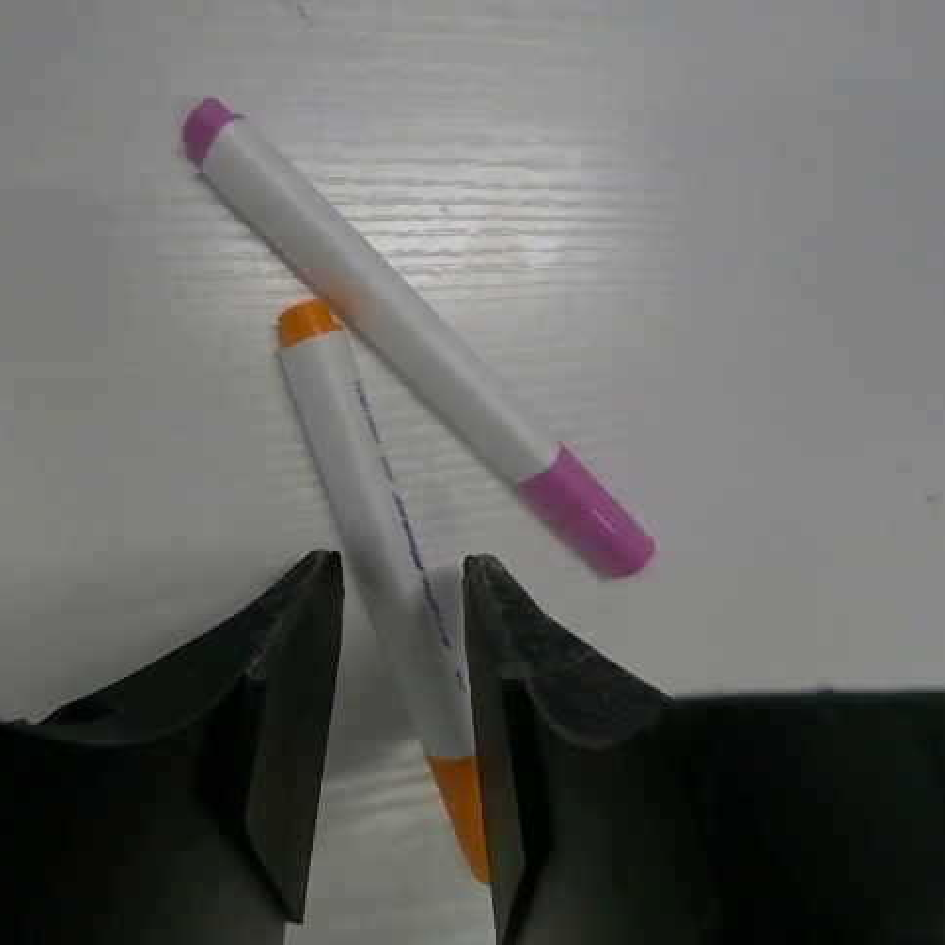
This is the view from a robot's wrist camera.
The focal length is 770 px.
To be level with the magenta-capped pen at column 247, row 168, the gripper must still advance 0.05m.
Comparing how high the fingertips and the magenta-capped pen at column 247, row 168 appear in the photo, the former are lower.
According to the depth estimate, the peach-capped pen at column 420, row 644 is 0.15m from the camera.
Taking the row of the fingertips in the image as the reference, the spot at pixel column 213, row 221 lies above it.
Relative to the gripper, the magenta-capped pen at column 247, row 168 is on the left.
